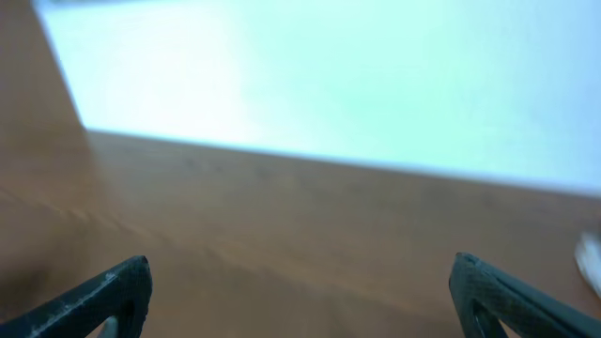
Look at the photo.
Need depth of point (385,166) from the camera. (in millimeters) 610
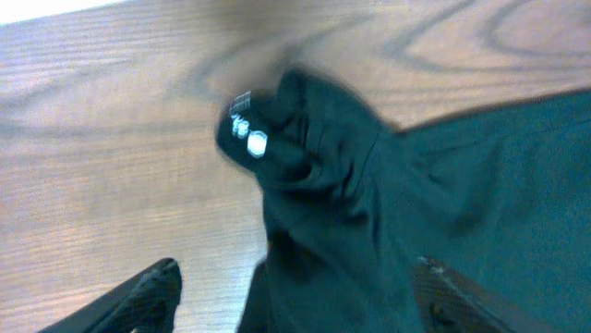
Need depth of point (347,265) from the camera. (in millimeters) 276
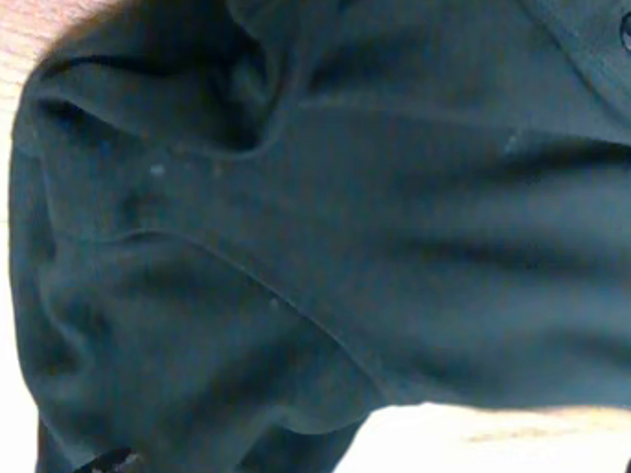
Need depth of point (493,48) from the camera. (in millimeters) 187
